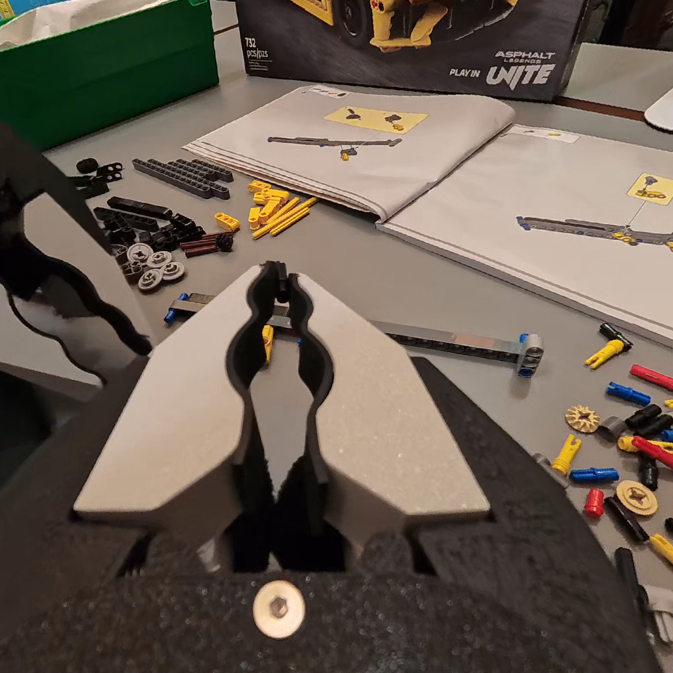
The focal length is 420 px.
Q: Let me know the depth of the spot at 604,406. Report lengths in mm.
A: roughly 208 millimeters
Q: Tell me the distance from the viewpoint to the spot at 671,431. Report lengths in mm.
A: roughly 194 millimeters
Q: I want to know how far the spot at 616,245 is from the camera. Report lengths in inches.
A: roughly 10.8 inches
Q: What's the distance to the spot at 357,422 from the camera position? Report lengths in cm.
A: roughly 8.1 centimeters
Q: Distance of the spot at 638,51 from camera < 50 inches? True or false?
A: true
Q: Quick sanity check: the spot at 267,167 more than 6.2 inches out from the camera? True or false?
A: true
